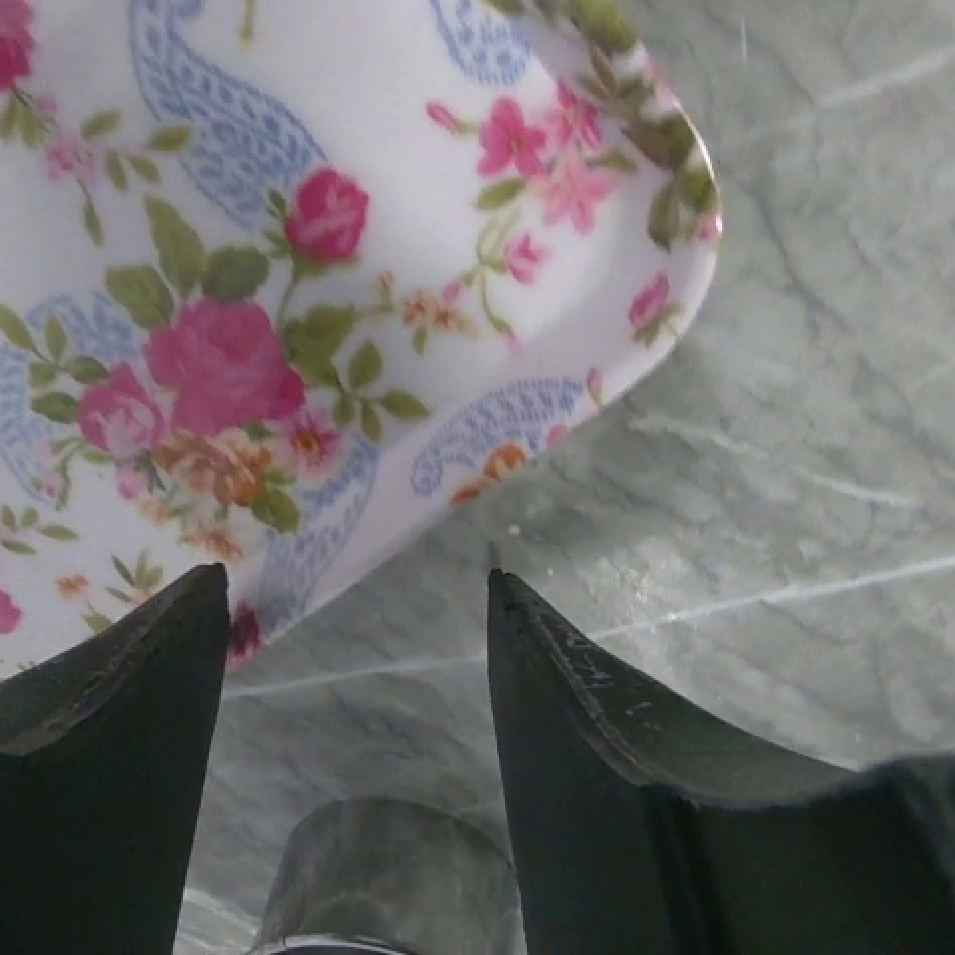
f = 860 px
From the fingertips, the distance to the floral tray at (74,297) comes to 67 mm.
